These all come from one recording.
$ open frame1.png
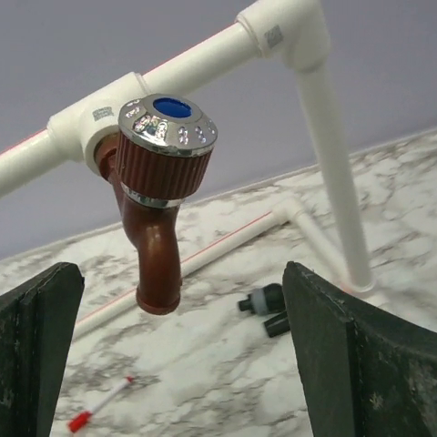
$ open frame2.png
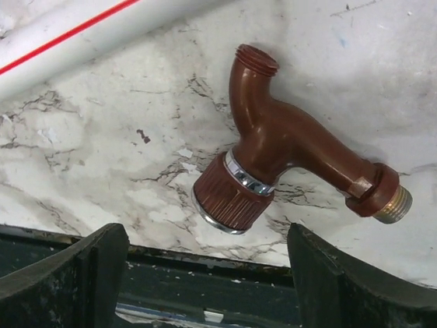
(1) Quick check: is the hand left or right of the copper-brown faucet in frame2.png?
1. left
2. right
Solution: 1.
